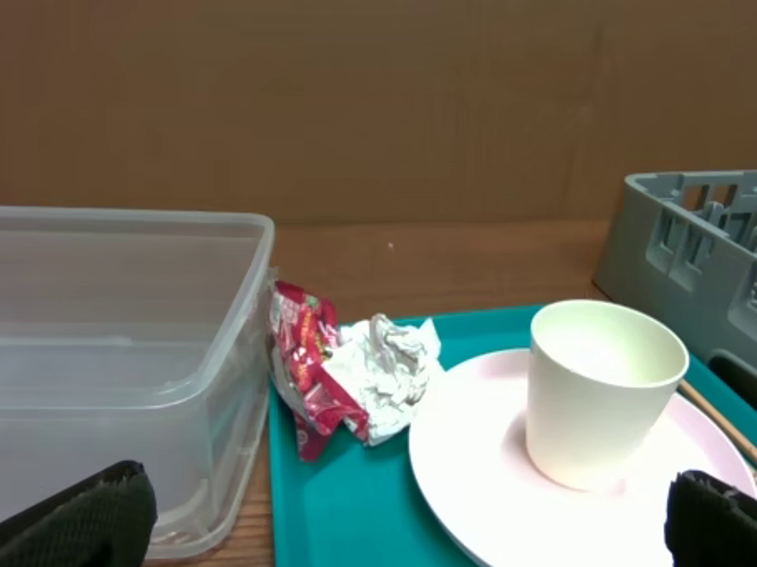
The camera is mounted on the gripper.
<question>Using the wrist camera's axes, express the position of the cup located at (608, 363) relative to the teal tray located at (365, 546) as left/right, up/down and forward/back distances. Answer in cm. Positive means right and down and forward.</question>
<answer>(13.3, -8.6, 3.9)</answer>
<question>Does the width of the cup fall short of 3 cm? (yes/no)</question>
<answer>no</answer>
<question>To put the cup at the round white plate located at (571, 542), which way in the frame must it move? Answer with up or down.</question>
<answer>down</answer>
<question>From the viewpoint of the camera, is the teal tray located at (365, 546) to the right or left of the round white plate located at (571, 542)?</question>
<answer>left</answer>
